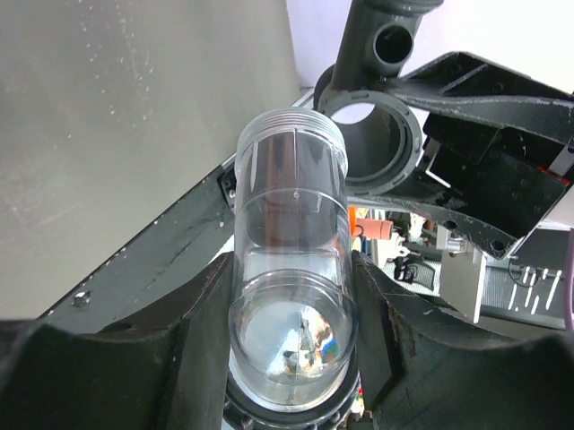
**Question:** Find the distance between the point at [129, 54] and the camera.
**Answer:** 14.9 inches.

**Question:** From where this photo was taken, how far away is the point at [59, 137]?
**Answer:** 12.7 inches.

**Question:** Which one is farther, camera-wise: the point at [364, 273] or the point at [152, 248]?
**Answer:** The point at [152, 248].

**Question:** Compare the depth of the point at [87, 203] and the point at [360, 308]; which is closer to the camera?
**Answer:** The point at [360, 308].

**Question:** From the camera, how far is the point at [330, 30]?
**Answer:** 27.6 inches.

